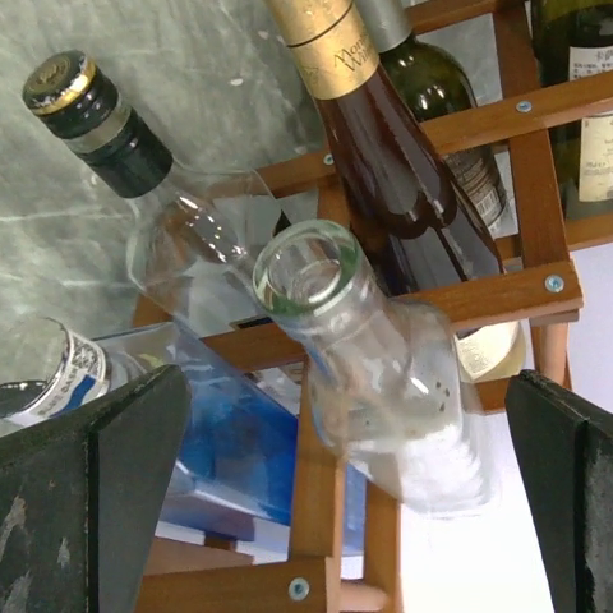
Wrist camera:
Q1. Based on the photo, which is closer to the gripper's fingertips: the blue box at (238, 448) or the wine rack at (535, 192)? Format: JSON
A1. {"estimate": "blue box"}

Q2. As seen in the frame, should the gold-foiled wine bottle at (378, 128) be carried up or down to reach the blue box at (238, 448)? Format: JSON
A2. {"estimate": "down"}

Q3. Someone wants to drag the blue box at (238, 448) to the gold-foiled wine bottle at (378, 128). Do they drag it right or left in the picture? Format: JSON
A3. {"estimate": "right"}

